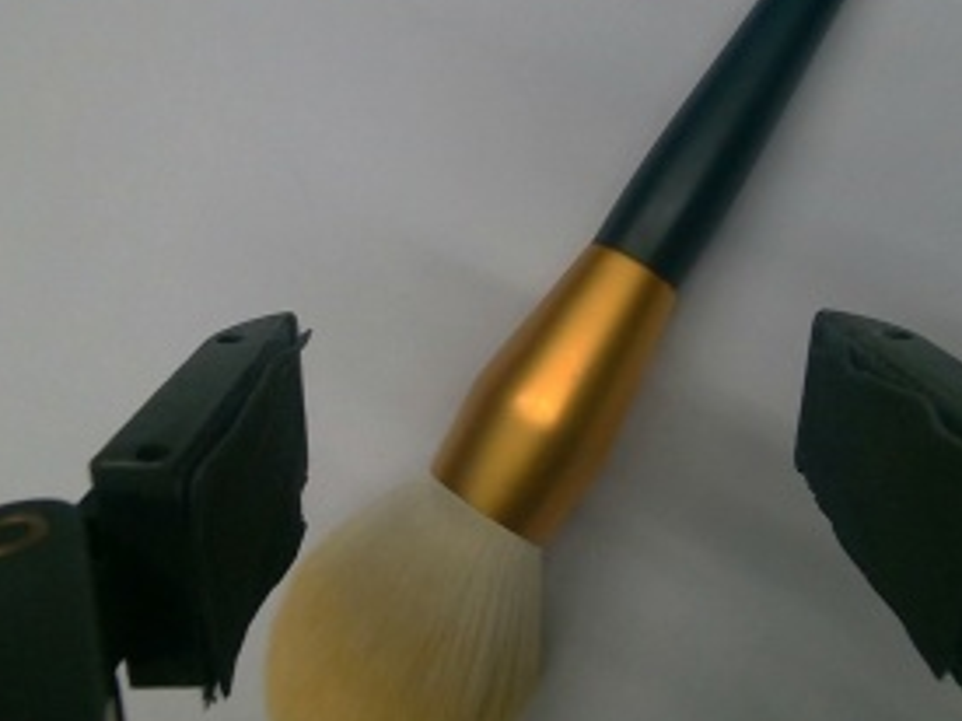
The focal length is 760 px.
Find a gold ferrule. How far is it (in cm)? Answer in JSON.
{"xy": [526, 449], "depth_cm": 12.7}
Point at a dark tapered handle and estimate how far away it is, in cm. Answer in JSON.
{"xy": [673, 201], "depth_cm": 13.1}
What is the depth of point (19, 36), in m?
0.195
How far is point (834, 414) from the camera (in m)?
0.088
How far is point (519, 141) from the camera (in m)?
0.153
